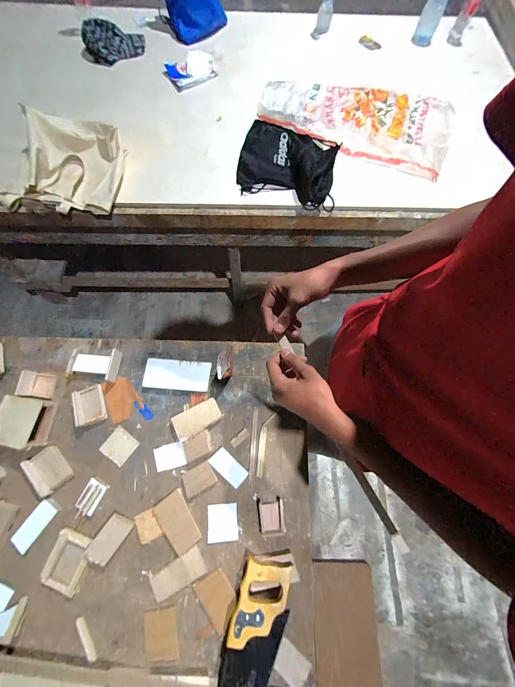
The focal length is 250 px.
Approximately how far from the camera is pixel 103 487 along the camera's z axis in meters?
0.57

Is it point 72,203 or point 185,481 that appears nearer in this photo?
point 185,481

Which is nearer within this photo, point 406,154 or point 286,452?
point 286,452

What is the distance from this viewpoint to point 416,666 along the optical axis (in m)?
1.06

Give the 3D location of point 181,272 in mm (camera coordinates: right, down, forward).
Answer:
(-503, -468, 1652)

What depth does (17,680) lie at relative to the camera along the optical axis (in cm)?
47.8

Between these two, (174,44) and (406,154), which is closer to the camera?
(406,154)

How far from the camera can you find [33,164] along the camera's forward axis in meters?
0.81

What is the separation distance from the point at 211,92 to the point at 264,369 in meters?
1.35

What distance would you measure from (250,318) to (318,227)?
27.83 inches

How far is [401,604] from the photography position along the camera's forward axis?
1128 mm

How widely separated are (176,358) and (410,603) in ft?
5.02

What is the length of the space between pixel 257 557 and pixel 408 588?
111.8 cm

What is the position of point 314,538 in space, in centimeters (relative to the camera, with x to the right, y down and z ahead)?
(27.5, 94.7, 121.2)

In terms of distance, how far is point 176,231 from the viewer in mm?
950

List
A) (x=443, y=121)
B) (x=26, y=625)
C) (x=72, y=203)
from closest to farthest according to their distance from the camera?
(x=26, y=625)
(x=72, y=203)
(x=443, y=121)

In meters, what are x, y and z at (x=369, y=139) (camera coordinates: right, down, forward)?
(0.420, -0.762, 0.932)

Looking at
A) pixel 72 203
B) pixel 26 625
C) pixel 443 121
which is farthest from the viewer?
pixel 443 121

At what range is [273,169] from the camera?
2.849ft

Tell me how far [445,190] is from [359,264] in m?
1.50

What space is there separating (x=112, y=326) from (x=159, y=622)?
145.4cm

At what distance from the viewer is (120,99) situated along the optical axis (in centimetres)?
122.1

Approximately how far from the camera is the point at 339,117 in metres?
0.92
